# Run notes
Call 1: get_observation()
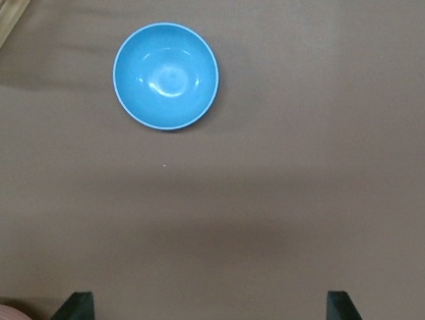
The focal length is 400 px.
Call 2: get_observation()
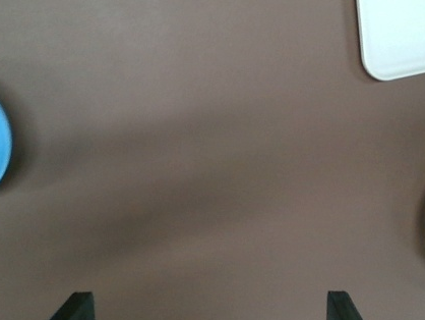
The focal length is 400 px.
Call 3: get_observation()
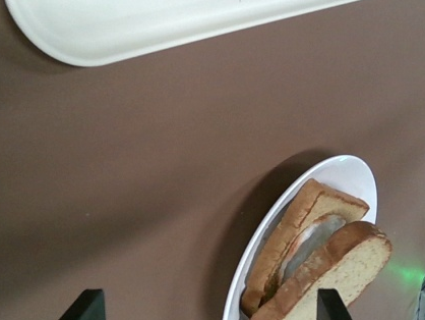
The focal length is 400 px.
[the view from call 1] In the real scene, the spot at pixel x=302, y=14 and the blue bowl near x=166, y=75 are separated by 205 millimetres, point to point.
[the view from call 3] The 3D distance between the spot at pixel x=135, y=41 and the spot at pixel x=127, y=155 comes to 64 millimetres.
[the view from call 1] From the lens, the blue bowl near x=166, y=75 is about 540 millimetres away.
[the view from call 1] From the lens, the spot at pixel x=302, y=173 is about 566 millimetres away.
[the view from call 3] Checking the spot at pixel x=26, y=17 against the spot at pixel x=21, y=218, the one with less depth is the spot at pixel x=26, y=17.
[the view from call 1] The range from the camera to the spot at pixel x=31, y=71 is 557 millimetres.
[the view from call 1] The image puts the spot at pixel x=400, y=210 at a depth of 570 millimetres.
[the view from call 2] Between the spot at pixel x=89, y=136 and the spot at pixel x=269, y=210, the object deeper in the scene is the spot at pixel x=269, y=210.
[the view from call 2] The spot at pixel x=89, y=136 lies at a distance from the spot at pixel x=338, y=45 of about 307 millimetres.
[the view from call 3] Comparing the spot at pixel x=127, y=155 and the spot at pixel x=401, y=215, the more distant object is the spot at pixel x=401, y=215.
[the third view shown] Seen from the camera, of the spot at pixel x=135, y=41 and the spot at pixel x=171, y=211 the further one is the spot at pixel x=171, y=211.
